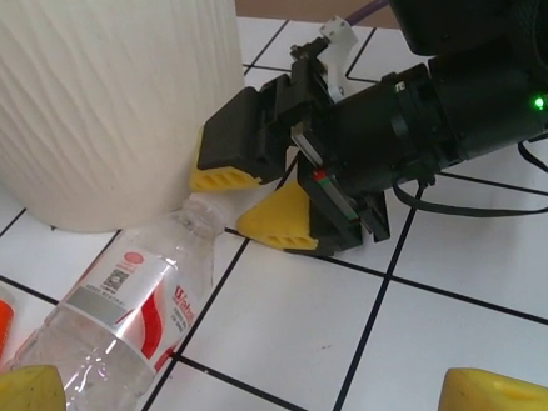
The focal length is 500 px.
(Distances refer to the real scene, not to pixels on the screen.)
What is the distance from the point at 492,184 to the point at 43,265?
0.33 meters

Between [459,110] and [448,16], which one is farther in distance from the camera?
[459,110]

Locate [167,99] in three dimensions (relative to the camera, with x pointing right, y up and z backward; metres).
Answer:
(-0.068, 0.067, -0.310)

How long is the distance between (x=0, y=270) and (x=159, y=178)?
148 millimetres

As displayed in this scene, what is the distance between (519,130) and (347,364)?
0.15 m

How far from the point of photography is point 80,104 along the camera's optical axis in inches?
11.09

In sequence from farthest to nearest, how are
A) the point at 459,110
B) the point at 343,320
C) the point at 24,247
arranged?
the point at 24,247, the point at 343,320, the point at 459,110

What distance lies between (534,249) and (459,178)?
74 millimetres

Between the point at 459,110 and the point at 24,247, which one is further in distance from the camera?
the point at 24,247

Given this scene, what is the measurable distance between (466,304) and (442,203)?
3.19 inches

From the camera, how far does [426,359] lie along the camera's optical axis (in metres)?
0.28

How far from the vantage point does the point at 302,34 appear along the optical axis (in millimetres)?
534

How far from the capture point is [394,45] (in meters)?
0.49

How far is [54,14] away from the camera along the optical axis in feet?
0.79

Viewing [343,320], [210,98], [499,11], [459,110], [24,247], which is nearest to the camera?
[499,11]

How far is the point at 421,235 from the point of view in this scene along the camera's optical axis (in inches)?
13.21

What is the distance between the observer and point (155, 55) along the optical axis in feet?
0.94

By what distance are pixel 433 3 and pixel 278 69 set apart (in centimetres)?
29.9

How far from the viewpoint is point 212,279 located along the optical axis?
0.33 meters

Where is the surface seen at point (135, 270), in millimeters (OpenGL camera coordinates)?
(-77, -36, -271)

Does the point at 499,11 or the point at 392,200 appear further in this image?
the point at 392,200

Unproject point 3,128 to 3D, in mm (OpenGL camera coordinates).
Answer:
(-165, 47, -291)

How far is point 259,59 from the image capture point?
51.4cm
